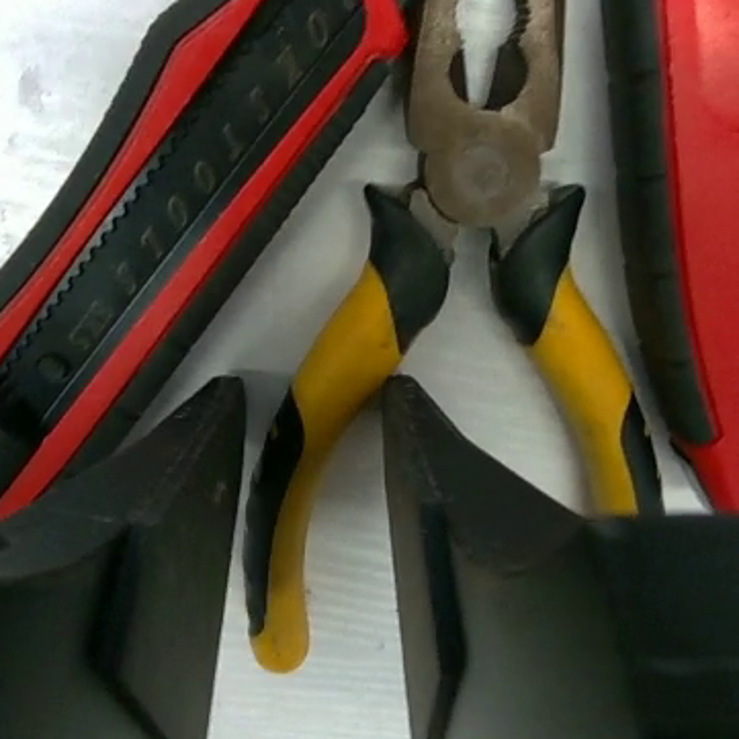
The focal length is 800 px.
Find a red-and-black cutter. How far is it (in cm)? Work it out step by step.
Pixel: (252, 76)
Opposite edges: (87, 152), (240, 275)
Span in the image = sqrt((240 - 87)^2 + (275 - 152)^2) = 196 px
True span: about 3.0 cm
Depth = focal length * true span / span in the image = 800 * 3.0 / 196 = 12.2 cm
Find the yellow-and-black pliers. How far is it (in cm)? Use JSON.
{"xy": [482, 154], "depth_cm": 12.6}
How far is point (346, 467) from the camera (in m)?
0.15
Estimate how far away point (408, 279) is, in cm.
13.1
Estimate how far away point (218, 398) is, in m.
0.13
